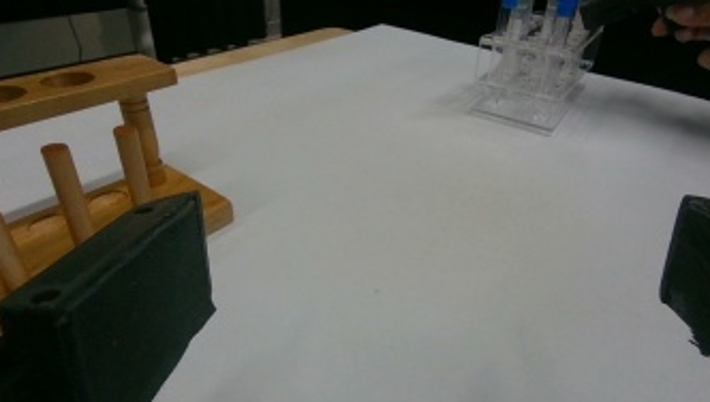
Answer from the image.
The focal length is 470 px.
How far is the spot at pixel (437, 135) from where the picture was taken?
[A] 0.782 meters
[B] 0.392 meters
B
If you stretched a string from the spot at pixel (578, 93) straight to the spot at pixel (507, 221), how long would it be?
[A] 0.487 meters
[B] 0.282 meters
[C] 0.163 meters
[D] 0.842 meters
B
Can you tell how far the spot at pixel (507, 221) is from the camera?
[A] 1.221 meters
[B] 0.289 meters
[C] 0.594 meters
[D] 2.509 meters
B
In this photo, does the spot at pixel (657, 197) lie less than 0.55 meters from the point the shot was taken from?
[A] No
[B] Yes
B
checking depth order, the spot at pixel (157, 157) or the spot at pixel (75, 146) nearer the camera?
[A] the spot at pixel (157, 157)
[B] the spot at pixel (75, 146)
A
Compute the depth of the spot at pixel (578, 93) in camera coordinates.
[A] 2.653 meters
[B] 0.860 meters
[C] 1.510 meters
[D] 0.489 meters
D
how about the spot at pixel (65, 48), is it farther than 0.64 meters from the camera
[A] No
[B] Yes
B
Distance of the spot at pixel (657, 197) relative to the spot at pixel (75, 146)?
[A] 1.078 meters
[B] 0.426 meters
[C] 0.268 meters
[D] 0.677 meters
B
